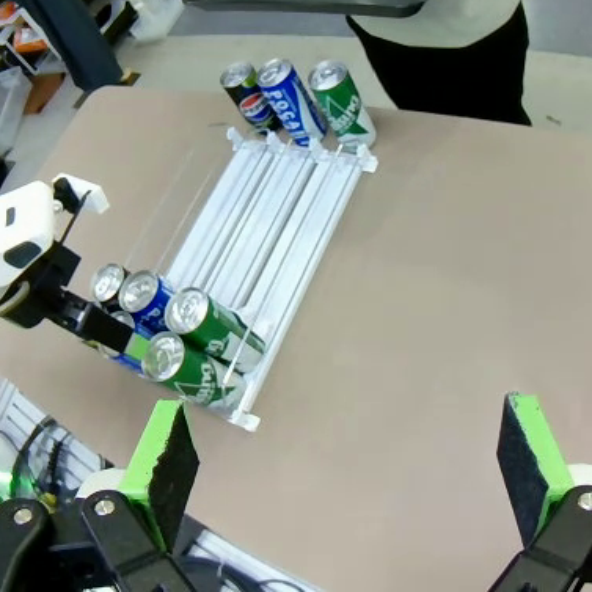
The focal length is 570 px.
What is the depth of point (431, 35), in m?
0.904
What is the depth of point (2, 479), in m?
0.794
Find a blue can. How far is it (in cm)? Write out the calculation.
Location: (143, 297)
Edges: (138, 328), (151, 271)
Apparent size = √((151 - 138)² + (328 - 271)²) = 58 px
Real size ≈ 6.3 cm
Depth = focal length × real size / apparent size = 570 × 6.3 / 58 = 61.9 cm
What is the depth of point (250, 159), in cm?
82.3
